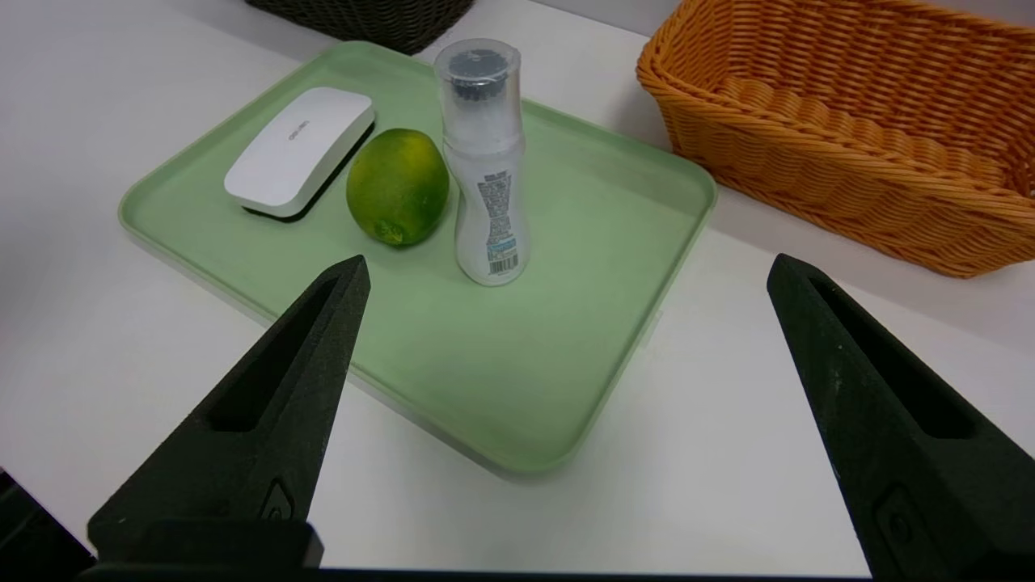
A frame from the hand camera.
Operator: I need the width of the green fruit.
A) 6.4 centimetres
B) 18.4 centimetres
C) 10.9 centimetres
Robot: A
Operator: Width of the slim white bottle greater than 8 centimetres?
A) Yes
B) No
Robot: B
Operator: Which object, the orange basket at (x=846, y=103) or the slim white bottle, has more distance to the camera?
A) the orange basket
B) the slim white bottle
Robot: A
Operator: which one closer to camera, the green fruit or the dark basket at (x=400, y=25)?
A) the green fruit
B) the dark basket
Robot: A
Operator: Please determine how far apart the orange basket at (x=846, y=103) and the green fruit at (x=397, y=187) are.
A) 110.4 centimetres
B) 37.1 centimetres
C) 64.0 centimetres
Robot: B
